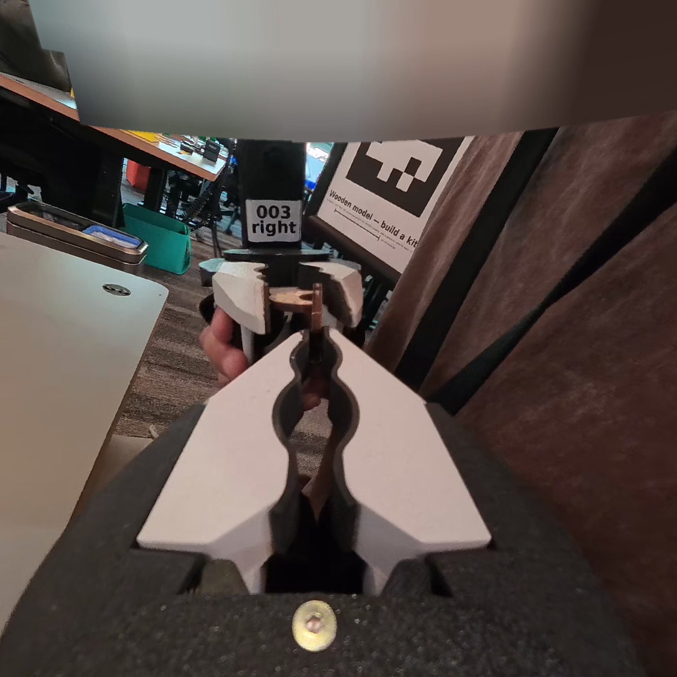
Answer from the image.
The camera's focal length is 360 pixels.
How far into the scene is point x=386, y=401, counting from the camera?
About 9.8 centimetres.
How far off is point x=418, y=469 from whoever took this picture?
About 7.7 centimetres.
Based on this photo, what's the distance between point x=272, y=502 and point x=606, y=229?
About 16.1 centimetres.
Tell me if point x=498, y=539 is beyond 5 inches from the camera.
No.
